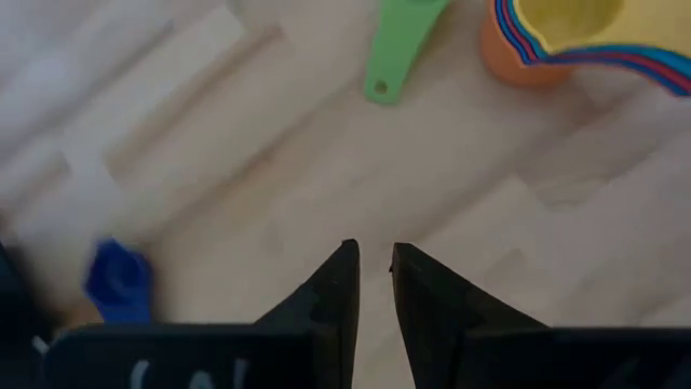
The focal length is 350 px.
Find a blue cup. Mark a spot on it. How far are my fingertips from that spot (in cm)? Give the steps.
Where the fingertips would meet: at (379, 259), depth ≈ 11.0 cm
Blue cup: at (119, 281), depth ≈ 29.6 cm
Forward = object depth − fingertip depth = 29.6 − 11.0 = 18.6 cm
Right of the fingertips ≈ -20.5 cm
Down from the fingertips ≈ 5.2 cm
Distance = √(forward² + right² + down²) = √(18.6² + (-20.5)² + 5.2²) = 28.2 cm
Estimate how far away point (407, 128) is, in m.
0.280
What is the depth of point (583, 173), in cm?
26.1
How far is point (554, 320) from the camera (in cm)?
26.1
